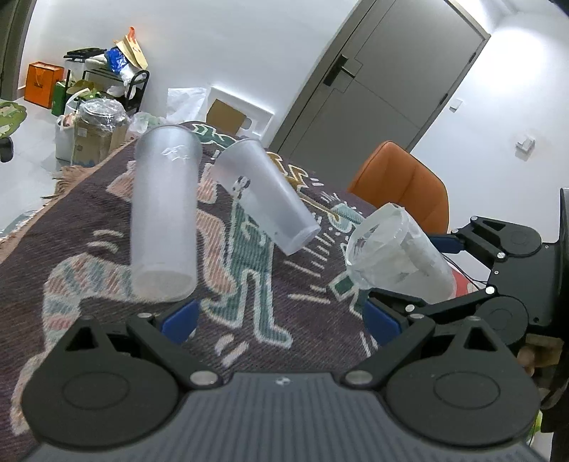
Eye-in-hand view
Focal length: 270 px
Input: For the log: distance between the grey door at 384,81 and the orange chair at 401,181? Roughly is fine.
Output: 101 centimeters
Input: how far away is the spot at 315,260 from the camera in this shot
Roughly is fine.
Output: 36 centimeters
Input: Distance, the patterned tablecloth at 65,296 to the rack at 100,88? Roughly is fine.
Output: 187 centimeters
Input: Measure the spot at 217,183 to the tall frosted cup at 164,209, straight line. Roughly is fine.
Output: 18 centimeters
Input: Is the tall frosted cup at 164,209 nearer the camera than the orange chair at 401,181, or is it the reverse?
Output: the tall frosted cup
Input: Depth of the patterned tablecloth at 65,296 from the viewer? Roughly is fine.
Output: 16 centimeters
